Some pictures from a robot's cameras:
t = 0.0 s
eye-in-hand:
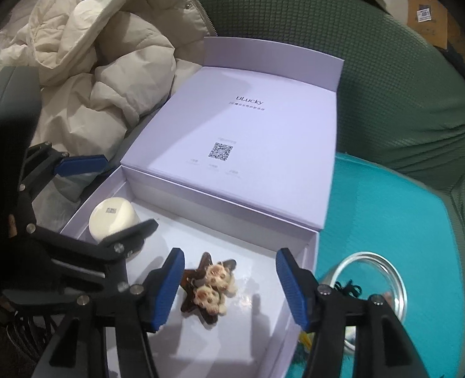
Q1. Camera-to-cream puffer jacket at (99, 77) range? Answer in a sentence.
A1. It's 7 inches away.

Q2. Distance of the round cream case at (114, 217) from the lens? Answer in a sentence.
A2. The camera is 6 inches from the round cream case at (114, 217).

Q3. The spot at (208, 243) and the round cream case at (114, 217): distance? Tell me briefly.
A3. Best guess: 4 inches.

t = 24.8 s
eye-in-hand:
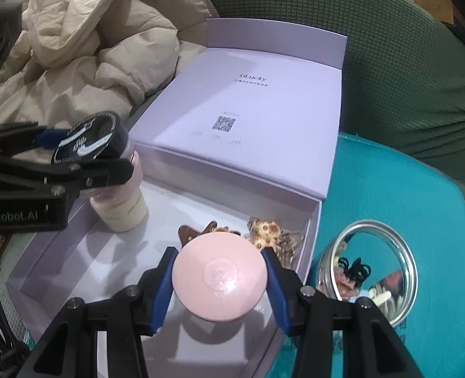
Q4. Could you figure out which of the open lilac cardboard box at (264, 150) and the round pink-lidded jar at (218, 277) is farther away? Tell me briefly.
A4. The open lilac cardboard box, I'd say.

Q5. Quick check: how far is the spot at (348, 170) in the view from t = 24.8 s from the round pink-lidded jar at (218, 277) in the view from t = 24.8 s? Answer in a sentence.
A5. It comes to 10 inches.

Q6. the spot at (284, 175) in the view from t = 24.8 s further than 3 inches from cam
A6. Yes

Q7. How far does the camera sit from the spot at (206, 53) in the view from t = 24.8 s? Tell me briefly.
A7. Estimated at 11 inches.

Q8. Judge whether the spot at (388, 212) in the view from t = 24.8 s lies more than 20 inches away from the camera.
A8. No

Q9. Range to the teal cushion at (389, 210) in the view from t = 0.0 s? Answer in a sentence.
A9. The camera is 9 inches from the teal cushion at (389, 210) in the view from t = 0.0 s.

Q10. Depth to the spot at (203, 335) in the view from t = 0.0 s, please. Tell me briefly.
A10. Maybe 5 inches.

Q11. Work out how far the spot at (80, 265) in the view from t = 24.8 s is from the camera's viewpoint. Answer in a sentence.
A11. I'd say 6 inches.

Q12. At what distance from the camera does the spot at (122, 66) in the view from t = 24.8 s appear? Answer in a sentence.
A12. Its depth is about 8 inches.

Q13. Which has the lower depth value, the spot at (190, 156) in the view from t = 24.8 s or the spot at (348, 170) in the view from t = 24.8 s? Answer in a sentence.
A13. The nearer one is the spot at (190, 156) in the view from t = 24.8 s.

